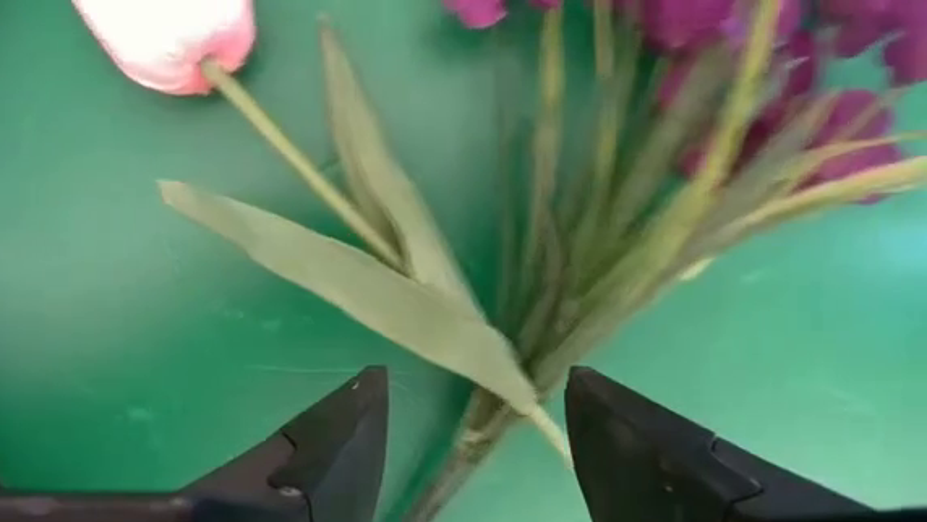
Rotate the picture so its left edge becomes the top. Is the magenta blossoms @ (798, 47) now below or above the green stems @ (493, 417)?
below
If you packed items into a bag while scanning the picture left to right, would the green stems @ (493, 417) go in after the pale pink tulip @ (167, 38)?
yes
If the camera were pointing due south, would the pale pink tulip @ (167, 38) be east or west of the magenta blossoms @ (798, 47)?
east
